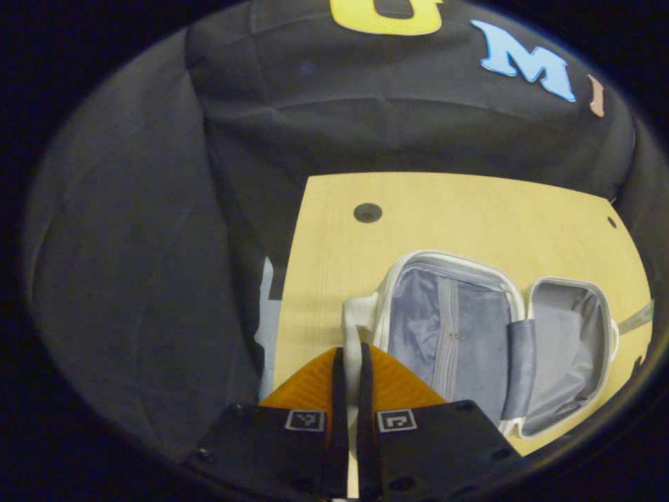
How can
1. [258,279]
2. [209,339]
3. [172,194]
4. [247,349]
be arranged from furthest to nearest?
[258,279] → [247,349] → [209,339] → [172,194]

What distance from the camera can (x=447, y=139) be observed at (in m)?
0.59

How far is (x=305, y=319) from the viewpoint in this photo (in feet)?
1.19

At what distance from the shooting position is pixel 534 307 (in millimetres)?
271

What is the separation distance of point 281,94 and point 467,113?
607 mm

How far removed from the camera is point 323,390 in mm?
87

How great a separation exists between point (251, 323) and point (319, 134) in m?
0.98

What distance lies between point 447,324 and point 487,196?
45.3 centimetres

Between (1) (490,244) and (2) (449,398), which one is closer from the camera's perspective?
(2) (449,398)

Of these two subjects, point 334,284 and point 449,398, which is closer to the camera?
point 449,398

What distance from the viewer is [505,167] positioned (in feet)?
1.97

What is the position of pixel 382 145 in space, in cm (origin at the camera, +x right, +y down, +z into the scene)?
(15.4, -40.9, 66.7)

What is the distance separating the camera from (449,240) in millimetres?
422

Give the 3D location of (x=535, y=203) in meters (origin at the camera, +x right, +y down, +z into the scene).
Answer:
(0.603, -0.170, 0.455)

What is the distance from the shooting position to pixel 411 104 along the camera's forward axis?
1.719 ft

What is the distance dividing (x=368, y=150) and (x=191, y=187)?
0.63 meters

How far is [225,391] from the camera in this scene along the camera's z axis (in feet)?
2.13
